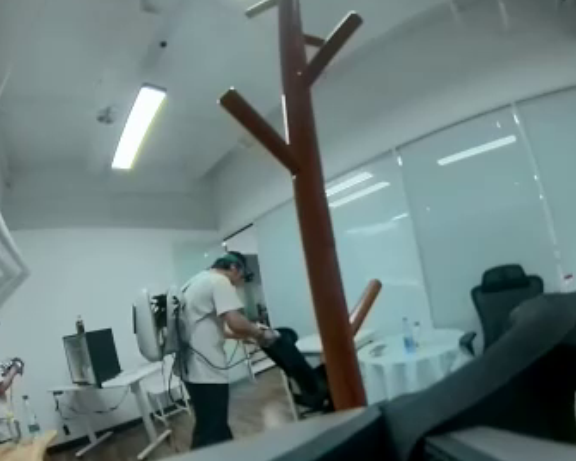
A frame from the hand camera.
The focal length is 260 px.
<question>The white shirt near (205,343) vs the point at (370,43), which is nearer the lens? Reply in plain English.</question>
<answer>The white shirt near (205,343) is in front.</answer>
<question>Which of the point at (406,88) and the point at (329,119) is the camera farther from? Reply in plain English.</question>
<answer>The point at (329,119).</answer>
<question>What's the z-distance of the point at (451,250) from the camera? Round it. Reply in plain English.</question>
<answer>1.9 m, roughly.</answer>
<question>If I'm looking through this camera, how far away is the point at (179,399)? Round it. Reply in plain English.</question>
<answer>Estimated at 3.3 m.</answer>
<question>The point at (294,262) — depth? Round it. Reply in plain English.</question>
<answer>3.3 m, roughly.</answer>
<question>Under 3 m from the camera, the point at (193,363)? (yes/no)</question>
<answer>yes</answer>
